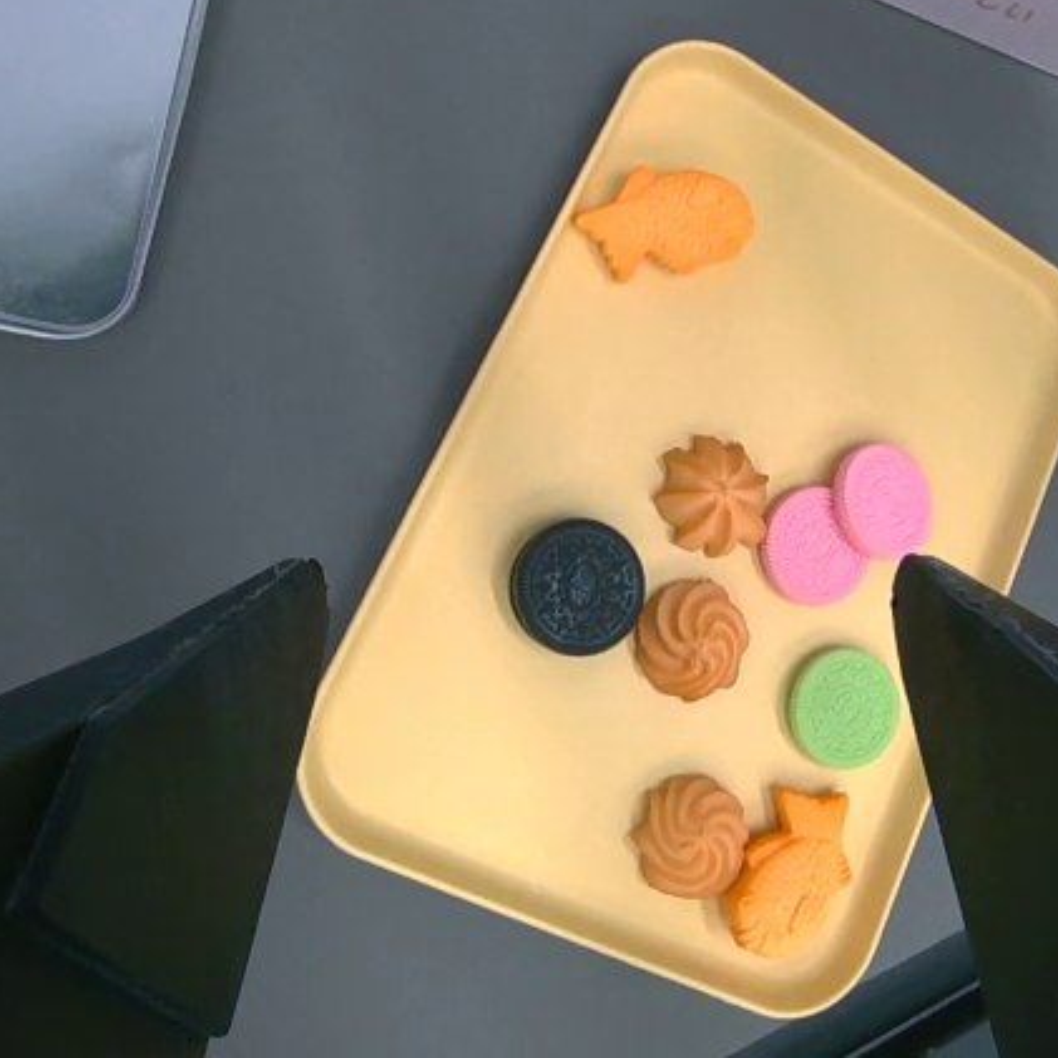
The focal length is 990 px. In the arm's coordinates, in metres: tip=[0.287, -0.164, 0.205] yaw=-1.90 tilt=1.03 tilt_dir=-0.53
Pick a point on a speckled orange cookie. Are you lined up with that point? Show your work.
Speckled orange cookie: pixel (780, 900)
Going straight down, the gripper lands at: (440, 584)
Offset right in the picture ≈ 0.117 m
Offset up in the picture ≈ -0.109 m
Picture right, in the arm's axes = (cos(yaw), sin(yaw)) = (cos(-1.90), sin(-1.90)) = (-0.323, -0.946)
Picture up, in the arm's axes = (-sin(yaw), cos(yaw)) = (0.946, -0.323)
Move = offset right × picture right + offset up × picture up = 0.117 × (-0.323, -0.946) + (-0.109) × (0.946, -0.323) = (-0.141, -0.075) m
New position = tip + move = (0.287, -0.164) + (-0.141, -0.075) = (0.146, -0.239) m
Distance to move = √((-0.141)² + (-0.075)²) = 0.160 m
Lined up (within 0.02 m)? 0.160 ≥ 0.02, so no
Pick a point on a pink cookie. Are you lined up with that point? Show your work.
Pink cookie: pixel (807, 561)
Going straight down, the gripper lands at: (440, 584)
Offset right in the picture ≈ 0.133 m
Offset up in the picture ≈ 0.007 m
Picture right, in the arm's axes = (cos(yaw), sin(yaw)) = (cos(-1.90), sin(-1.90)) = (-0.323, -0.946)
Picture up, in the arm's axes = (-sin(yaw), cos(yaw)) = (0.946, -0.323)
Move = offset right × picture right + offset up × picture up = 0.133 × (-0.323, -0.946) + 0.007 × (0.946, -0.323) = (-0.036, -0.128) m
New position = tip + move = (0.287, -0.164) + (-0.036, -0.128) = (0.251, -0.292) m
Distance to move = √((-0.036)² + (-0.128)²) = 0.133 m
Lined up (within 0.02 m)? 0.133 ≥ 0.02, so no
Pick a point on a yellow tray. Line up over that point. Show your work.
Yellow tray: pixel (478, 762)
Going straight down, the gripper lands at: (440, 584)
Offset right in the picture ≈ 0.014 m
Offset up in the picture ≈ -0.059 m
Picture right, in the arm's axes = (cos(yaw), sin(yaw)) = (cos(-1.90), sin(-1.90)) = (-0.323, -0.946)
Picture up, in the arm's axes = (-sin(yaw), cos(yaw)) = (0.946, -0.323)
Move = offset right × picture right + offset up × picture up = 0.014 × (-0.323, -0.946) + (-0.059) × (0.946, -0.323) = (-0.060, 0.006) m
New position = tip + move = (0.287, -0.164) + (-0.060, 0.006) = (0.227, -0.158) m
Distance to move = √((-0.060)² + 0.006²) = 0.060 m
Lined up already (within 0.02 m)? 0.060 ≥ 0.02, so no
